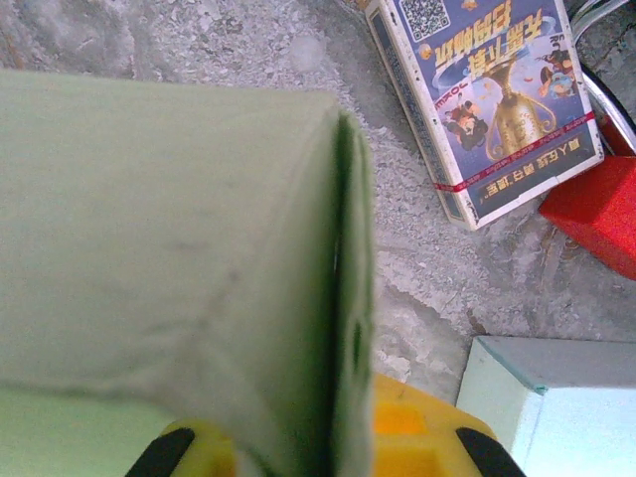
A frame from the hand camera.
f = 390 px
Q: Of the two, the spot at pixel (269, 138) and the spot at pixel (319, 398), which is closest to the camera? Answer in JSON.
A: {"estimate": "spot at pixel (319, 398)"}
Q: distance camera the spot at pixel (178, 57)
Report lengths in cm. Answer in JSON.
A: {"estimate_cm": 13.2}
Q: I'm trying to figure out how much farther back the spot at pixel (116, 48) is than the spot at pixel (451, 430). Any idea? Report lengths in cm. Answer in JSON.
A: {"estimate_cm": 6.6}
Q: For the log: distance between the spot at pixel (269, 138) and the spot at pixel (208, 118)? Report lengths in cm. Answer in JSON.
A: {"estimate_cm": 2.2}
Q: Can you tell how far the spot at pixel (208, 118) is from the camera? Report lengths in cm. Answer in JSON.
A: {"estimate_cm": 13.5}
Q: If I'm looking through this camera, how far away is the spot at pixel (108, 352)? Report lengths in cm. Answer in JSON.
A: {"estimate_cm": 12.1}
